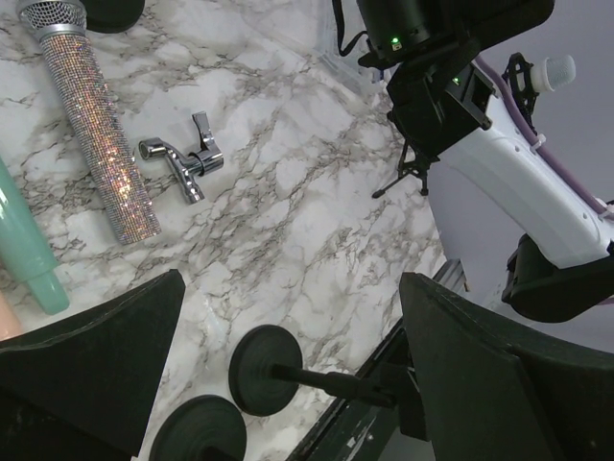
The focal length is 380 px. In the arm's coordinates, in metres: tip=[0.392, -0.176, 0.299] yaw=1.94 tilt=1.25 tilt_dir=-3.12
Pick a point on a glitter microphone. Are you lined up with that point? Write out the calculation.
Glitter microphone: at (56, 21)
Spot straight below the gripper: (85, 303)
Offset right in the image ≈ -0.063 m
Offset up in the image ≈ 0.227 m
Image right, in the arm's axes = (cos(yaw), sin(yaw)) = (cos(1.94), sin(1.94)) = (-0.361, 0.933)
Image up, in the arm's axes = (-sin(yaw), cos(yaw)) = (-0.933, -0.361)
Move = offset right * image right + offset up * image up = -0.063 * (-0.361, 0.933) + 0.227 * (-0.933, -0.361) = (-0.189, -0.141) m
Target = tip + move = (0.392, -0.176) + (-0.189, -0.141) = (0.203, -0.317) m
Length of the move = sqrt((-0.189)^2 + (-0.141)^2) = 0.236 m
Lined up (within 0.02 m)? 0.236 >= 0.02, so no
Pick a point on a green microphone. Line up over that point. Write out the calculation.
Green microphone: at (26, 254)
Spot straight below the gripper: (85, 303)
Offset right in the image ≈ -0.054 m
Offset up in the image ≈ 0.036 m
Image right, in the arm's axes = (cos(yaw), sin(yaw)) = (cos(1.94), sin(1.94)) = (-0.361, 0.933)
Image up, in the arm's axes = (-sin(yaw), cos(yaw)) = (-0.933, -0.361)
Move = offset right * image right + offset up * image up = -0.054 * (-0.361, 0.933) + 0.036 * (-0.933, -0.361) = (-0.014, -0.063) m
Target = tip + move = (0.392, -0.176) + (-0.014, -0.063) = (0.378, -0.239) m
Length of the move = sqrt((-0.014)^2 + (-0.063)^2) = 0.065 m
Lined up before moving (within 0.02 m)? 0.065 >= 0.02, so no
